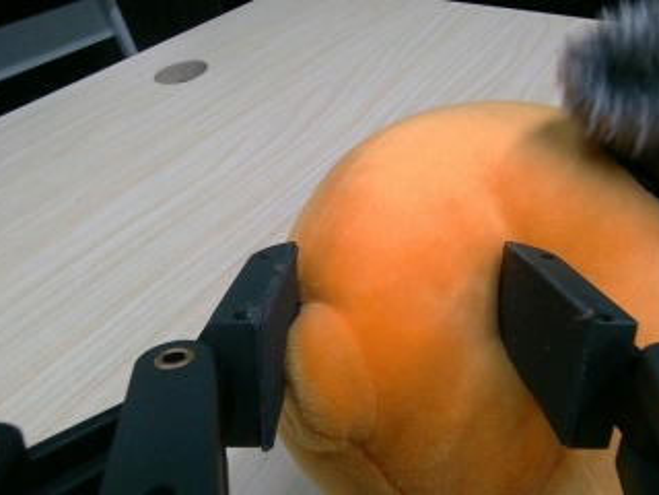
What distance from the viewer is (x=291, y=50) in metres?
0.427

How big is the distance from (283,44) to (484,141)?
391mm

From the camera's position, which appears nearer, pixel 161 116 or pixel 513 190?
pixel 513 190

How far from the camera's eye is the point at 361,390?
80 millimetres

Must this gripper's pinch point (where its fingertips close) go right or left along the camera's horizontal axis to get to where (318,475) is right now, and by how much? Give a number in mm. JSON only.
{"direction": "left", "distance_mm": 20}

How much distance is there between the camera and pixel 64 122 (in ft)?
1.250

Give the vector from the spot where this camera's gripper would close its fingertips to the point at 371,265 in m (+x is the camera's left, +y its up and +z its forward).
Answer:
(0.009, 0.004, -0.025)

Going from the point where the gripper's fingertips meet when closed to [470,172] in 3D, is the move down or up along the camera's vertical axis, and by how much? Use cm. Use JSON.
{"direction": "up", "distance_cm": 2.4}

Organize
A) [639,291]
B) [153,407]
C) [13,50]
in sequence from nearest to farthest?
[153,407] → [639,291] → [13,50]

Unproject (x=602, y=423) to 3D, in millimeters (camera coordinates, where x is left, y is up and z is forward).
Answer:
(-41, -26, 63)

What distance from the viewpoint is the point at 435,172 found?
97 mm

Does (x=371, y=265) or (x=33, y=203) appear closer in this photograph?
(x=371, y=265)

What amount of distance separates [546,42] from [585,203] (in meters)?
0.353

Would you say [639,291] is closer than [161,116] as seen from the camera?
Yes

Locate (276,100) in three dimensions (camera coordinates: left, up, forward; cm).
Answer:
(4.1, 11.7, 35.9)

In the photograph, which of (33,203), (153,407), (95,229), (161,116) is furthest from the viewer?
(161,116)

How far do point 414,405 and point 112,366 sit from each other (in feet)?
0.550

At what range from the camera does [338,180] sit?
10.6 centimetres

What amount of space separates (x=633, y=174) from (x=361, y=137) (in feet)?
0.723

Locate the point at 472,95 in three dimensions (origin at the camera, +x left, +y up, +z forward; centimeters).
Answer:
(-10.7, 11.3, 32.5)

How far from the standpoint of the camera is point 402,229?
9.0cm

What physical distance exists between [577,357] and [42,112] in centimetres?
46.1

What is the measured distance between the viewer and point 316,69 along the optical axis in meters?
0.391

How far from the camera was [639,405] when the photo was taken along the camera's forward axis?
0.188 feet

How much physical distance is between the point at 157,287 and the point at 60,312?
0.048 meters

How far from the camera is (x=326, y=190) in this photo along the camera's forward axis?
108mm

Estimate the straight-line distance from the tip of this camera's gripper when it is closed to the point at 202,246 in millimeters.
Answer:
163
